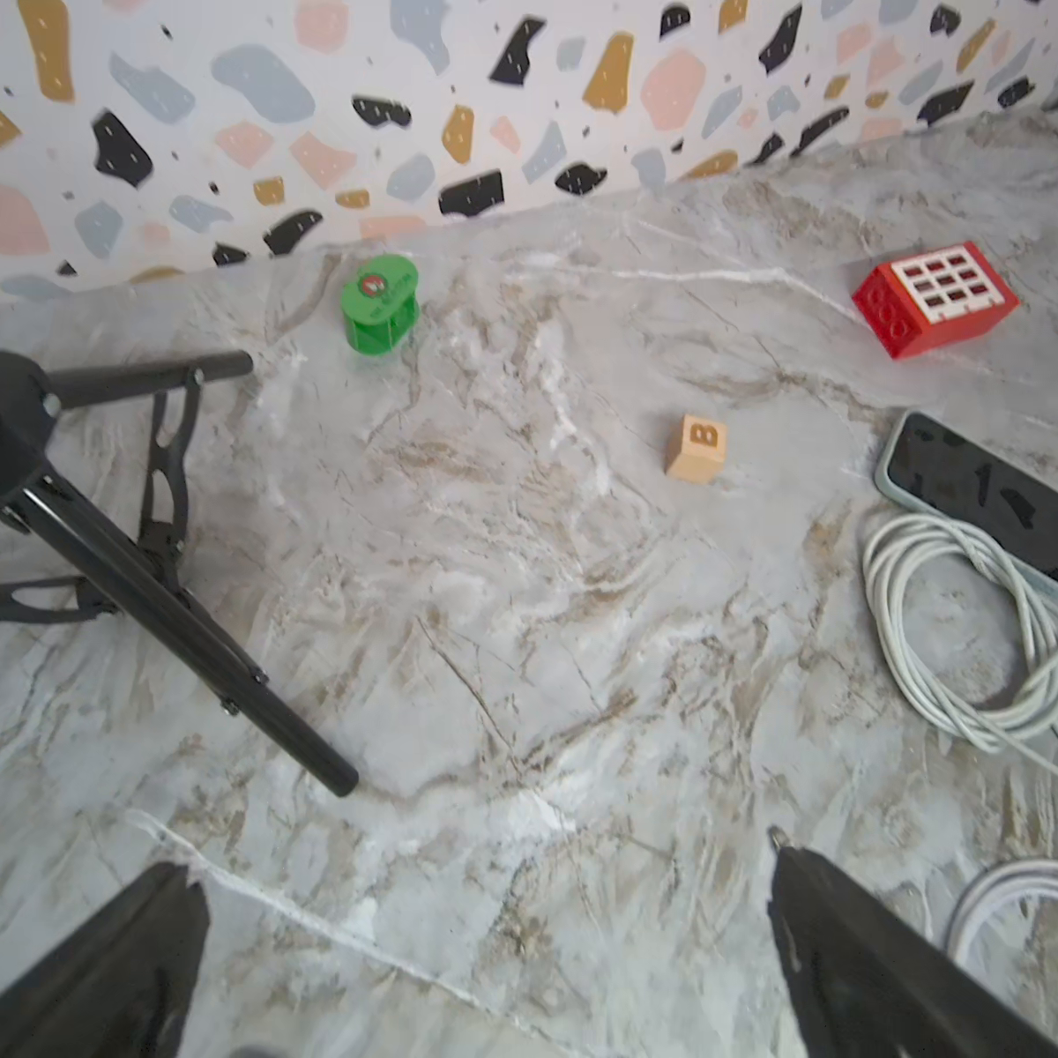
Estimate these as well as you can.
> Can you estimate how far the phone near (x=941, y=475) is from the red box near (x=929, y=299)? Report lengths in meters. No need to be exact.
Best guess: 0.14 m.
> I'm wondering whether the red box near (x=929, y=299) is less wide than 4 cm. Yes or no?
no
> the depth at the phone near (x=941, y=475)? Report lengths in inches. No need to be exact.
The camera is 17 in from the phone near (x=941, y=475).
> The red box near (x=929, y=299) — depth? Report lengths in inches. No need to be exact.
Maybe 18 in.
